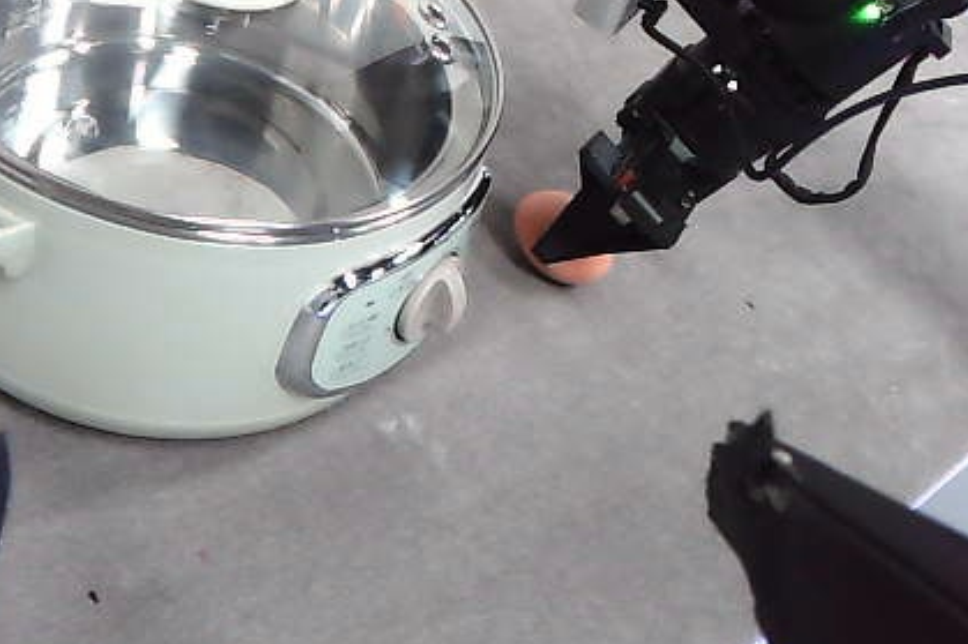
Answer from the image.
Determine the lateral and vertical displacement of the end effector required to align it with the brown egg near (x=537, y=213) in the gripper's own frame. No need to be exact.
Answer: To center the brown egg near (x=537, y=213) on the tool axis, the gripper moves 9 cm to the right and 11 cm down.
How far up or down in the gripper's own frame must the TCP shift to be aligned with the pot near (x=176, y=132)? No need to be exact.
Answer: The gripper's vertical error to the pot near (x=176, y=132), expressed in its own frame, is 6 cm down.
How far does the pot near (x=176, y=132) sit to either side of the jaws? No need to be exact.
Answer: About 10 cm to the left.
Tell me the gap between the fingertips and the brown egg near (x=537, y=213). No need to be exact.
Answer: Around 44 cm to the brown egg near (x=537, y=213).
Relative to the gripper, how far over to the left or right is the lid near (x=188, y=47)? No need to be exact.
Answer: 9 cm to the left to line up with the lid near (x=188, y=47).
